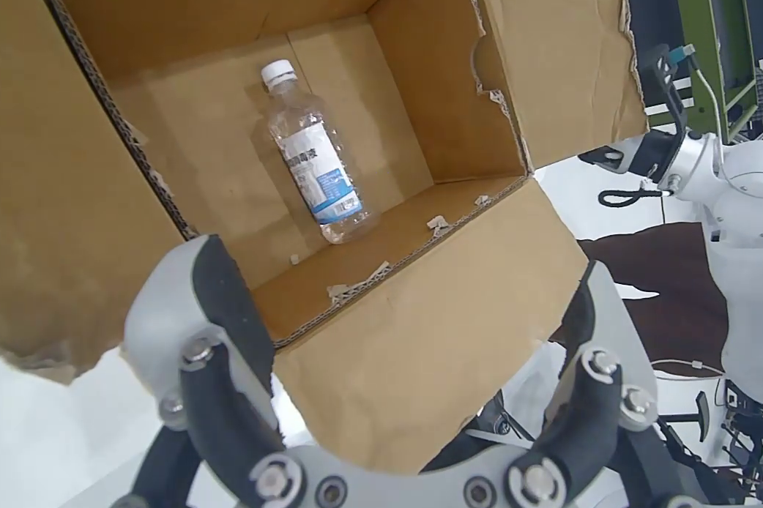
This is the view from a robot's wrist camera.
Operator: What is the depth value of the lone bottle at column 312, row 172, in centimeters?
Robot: 34.1 cm
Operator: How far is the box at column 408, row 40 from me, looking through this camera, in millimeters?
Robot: 383 mm
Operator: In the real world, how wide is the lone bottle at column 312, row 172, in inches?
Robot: 2.3 in
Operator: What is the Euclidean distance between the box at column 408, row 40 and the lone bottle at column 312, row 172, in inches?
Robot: 7.3 in
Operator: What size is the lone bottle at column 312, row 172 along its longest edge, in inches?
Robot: 7.2 in
